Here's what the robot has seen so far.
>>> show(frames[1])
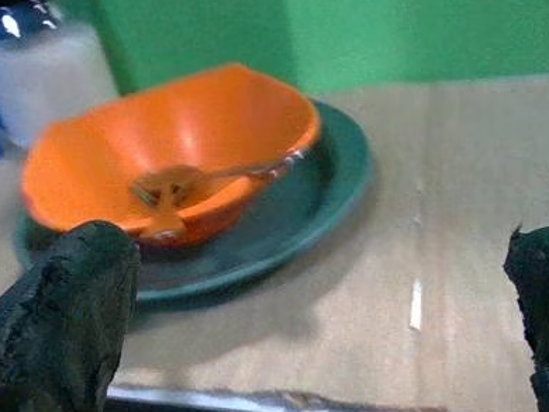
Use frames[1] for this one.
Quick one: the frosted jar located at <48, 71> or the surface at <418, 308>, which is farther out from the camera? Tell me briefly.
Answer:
Looks like the frosted jar located at <48, 71>.
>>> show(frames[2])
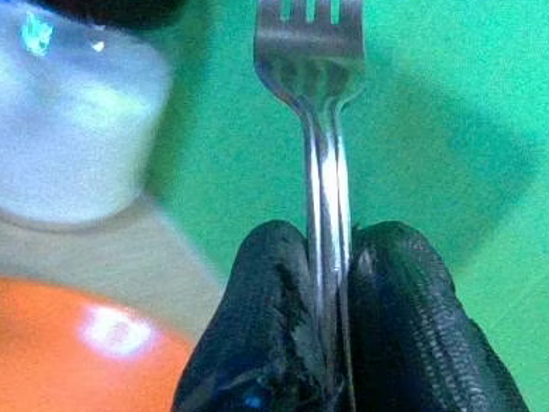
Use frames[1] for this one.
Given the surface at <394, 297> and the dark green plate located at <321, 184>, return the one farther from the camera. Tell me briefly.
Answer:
The dark green plate located at <321, 184> is deeper.
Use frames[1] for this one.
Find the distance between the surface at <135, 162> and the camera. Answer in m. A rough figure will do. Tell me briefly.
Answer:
About 0.41 m from the camera.
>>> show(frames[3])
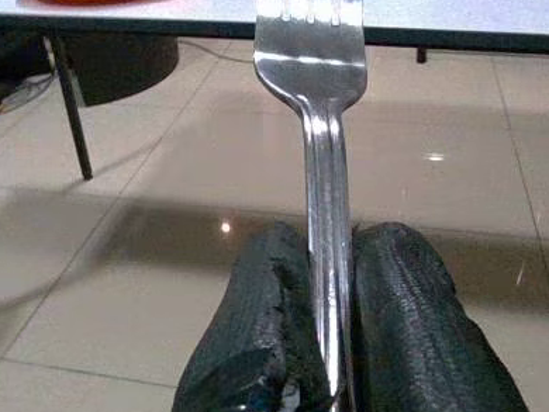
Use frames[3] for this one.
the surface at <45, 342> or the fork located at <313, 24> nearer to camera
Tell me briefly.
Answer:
The fork located at <313, 24> is in front.
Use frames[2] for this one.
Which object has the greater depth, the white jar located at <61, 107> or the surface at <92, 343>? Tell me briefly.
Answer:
The white jar located at <61, 107> is further.
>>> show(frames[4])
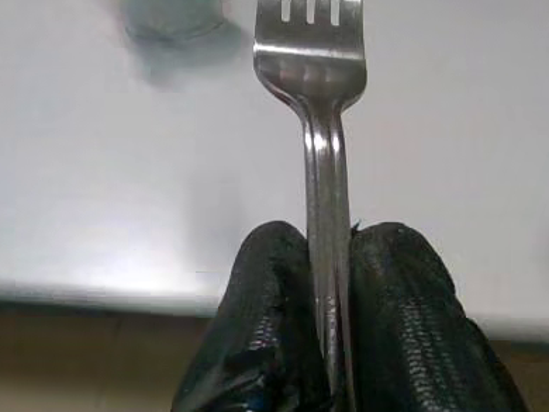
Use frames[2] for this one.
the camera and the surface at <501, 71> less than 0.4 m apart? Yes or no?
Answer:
Yes
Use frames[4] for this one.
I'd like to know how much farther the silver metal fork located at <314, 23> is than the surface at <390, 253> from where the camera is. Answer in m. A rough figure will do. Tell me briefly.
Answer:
0.05 m more distance.
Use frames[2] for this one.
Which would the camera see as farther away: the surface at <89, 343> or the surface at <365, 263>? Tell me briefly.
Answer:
I'd go with the surface at <89, 343>.
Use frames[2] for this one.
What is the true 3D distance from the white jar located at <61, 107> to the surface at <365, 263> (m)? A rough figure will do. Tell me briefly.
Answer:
Around 0.23 m.
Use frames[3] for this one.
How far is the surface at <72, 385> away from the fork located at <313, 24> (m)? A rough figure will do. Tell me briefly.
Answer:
I get 1.02 m.
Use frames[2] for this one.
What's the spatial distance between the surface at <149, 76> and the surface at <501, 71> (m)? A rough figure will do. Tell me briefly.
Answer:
Estimated: 0.18 m.
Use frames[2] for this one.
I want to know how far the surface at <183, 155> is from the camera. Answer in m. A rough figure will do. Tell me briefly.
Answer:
I'd estimate 0.32 m.
